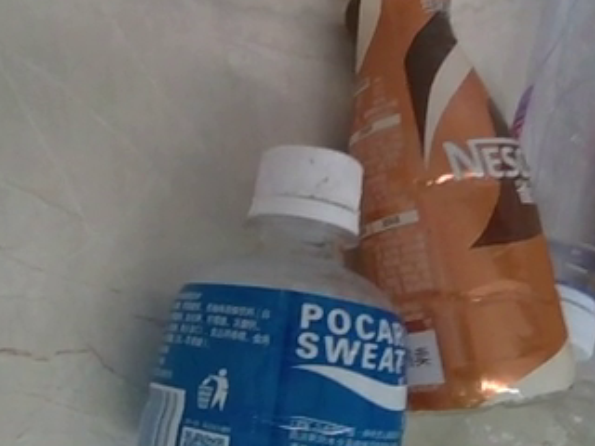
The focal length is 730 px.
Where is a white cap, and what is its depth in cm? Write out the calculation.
Location: (304, 183)
Edges: (257, 178), (360, 195)
Span in the image = sqrt((360 - 257)^2 + (195 - 178)^2) = 104 px
Actual span: about 2.9 cm
Depth = focal length * actual span / span in the image = 730 * 2.9 / 104 = 20.4 cm
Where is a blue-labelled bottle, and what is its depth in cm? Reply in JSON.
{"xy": [274, 411], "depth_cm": 16.3}
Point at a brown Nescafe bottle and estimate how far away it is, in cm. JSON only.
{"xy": [452, 244], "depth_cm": 20.6}
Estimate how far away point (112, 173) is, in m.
0.214
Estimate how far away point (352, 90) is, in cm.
26.8
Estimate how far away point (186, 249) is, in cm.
22.1
